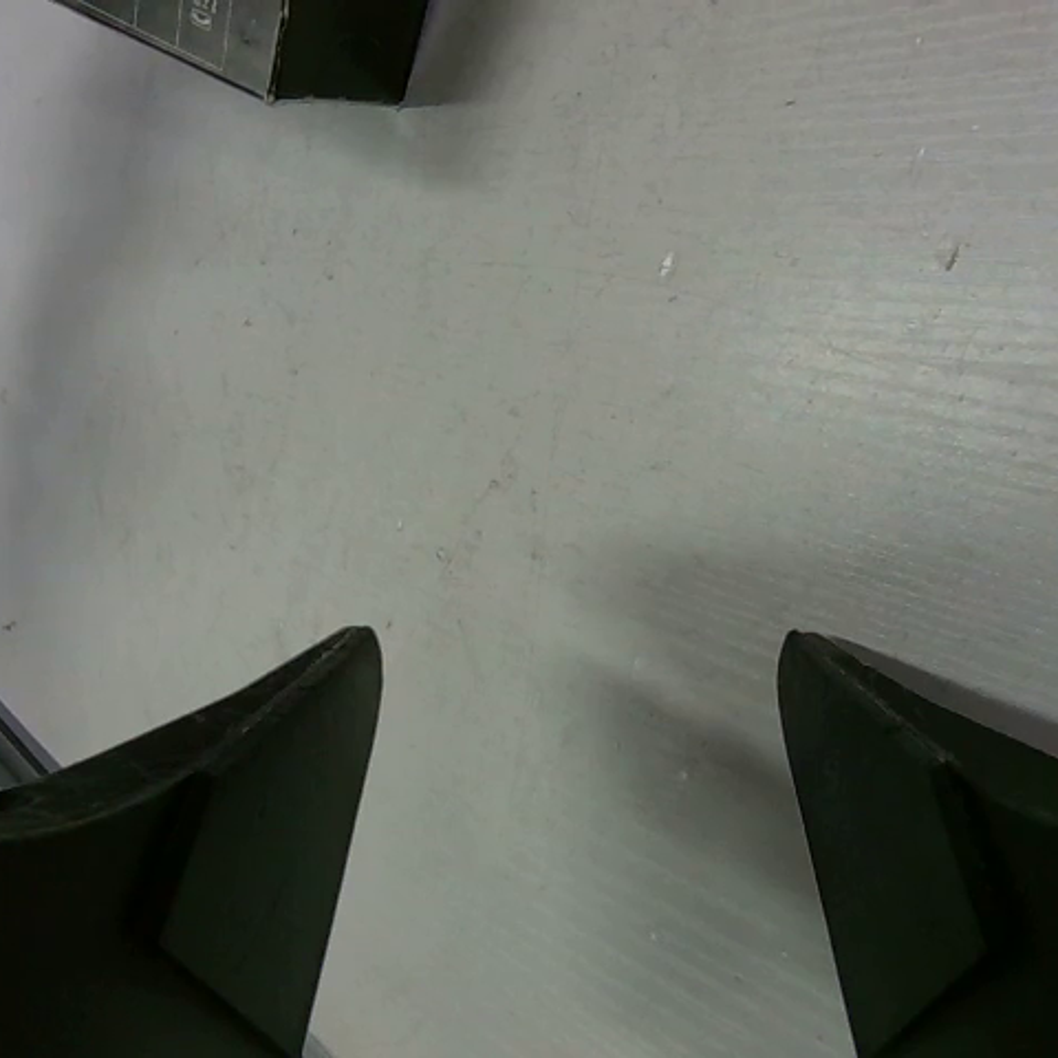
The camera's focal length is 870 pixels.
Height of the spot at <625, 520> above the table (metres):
0.00
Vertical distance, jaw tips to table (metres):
0.03
